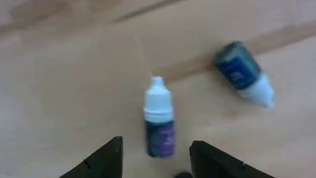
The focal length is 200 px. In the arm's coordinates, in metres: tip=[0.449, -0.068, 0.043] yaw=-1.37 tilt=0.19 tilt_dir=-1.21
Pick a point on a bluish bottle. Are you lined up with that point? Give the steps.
Bluish bottle: at (242, 66)
Spot straight below the gripper: (155, 139)
Offset right in the picture ≈ 0.046 m
Offset up in the picture ≈ 0.043 m
Picture right, in the arm's axes = (cos(yaw), sin(yaw)) = (cos(-1.37), sin(-1.37)) = (0.199, -0.980)
Picture up, in the arm's axes = (-sin(yaw), cos(yaw)) = (0.980, 0.199)
Move = offset right * picture right + offset up * picture up = 0.046 * (0.199, -0.980) + 0.043 * (0.980, 0.199) = (0.051, -0.037) m
New position = tip + move = (0.449, -0.068) + (0.051, -0.037) = (0.500, -0.105) m
Length of the move = sqrt(0.051^2 + (-0.037)^2) = 0.063 m
Lined up (within 0.02 m)? 0.063 >= 0.02, so no
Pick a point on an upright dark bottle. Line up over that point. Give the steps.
Upright dark bottle: at (158, 119)
Spot straight below the gripper: (155, 139)
Offset right in the picture ≈ 0.002 m
Offset up in the picture ≈ 0.013 m
Picture right, in the arm's axes = (cos(yaw), sin(yaw)) = (cos(-1.37), sin(-1.37)) = (0.199, -0.980)
Picture up, in the arm's axes = (-sin(yaw), cos(yaw)) = (0.980, 0.199)
Move = offset right * picture right + offset up * picture up = 0.002 * (0.199, -0.980) + 0.013 * (0.980, 0.199) = (0.013, 0.001) m
New position = tip + move = (0.449, -0.068) + (0.013, 0.001) = (0.462, -0.067) m
Length of the move = sqrt(0.013^2 + 0.001^2) = 0.013 m
Lined up before the move (within 0.02 m)? 0.013 < 0.02, so yes
